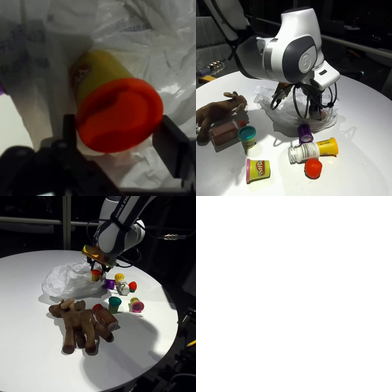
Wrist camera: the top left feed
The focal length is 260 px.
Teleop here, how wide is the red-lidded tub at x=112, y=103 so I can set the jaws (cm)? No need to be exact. approx. 6cm
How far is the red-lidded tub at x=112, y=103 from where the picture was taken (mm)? approx. 143mm
